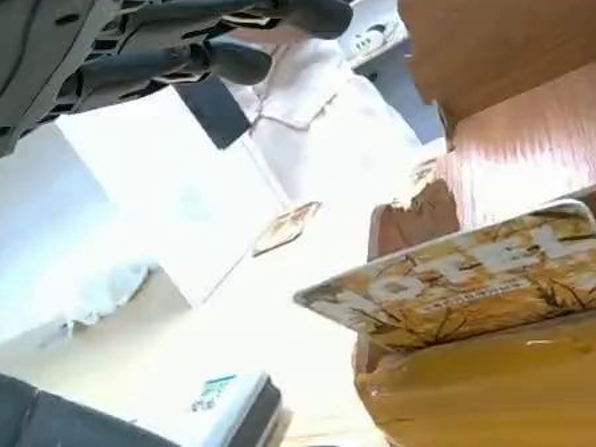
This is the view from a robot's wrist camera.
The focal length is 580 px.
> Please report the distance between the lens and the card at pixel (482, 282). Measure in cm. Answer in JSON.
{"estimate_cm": 10.0}
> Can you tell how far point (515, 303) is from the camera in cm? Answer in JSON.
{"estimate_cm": 10.5}
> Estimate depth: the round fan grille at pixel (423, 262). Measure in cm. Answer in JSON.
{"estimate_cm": null}
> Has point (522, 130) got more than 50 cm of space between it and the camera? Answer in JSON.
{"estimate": false}
